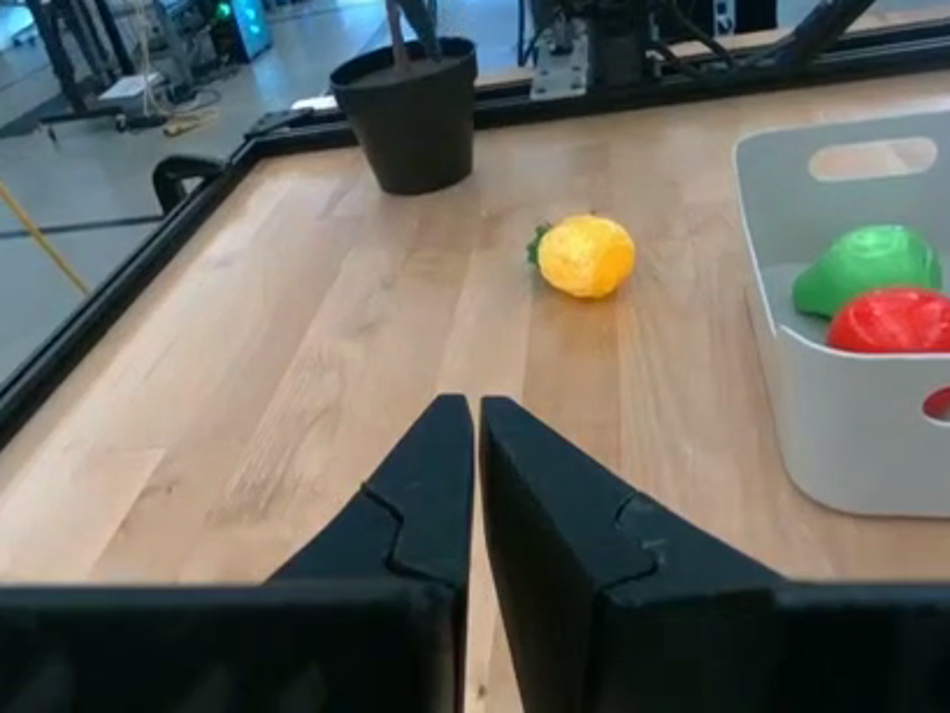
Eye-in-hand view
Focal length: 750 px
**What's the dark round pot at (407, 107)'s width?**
9.7 cm

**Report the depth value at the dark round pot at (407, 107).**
56.6 cm

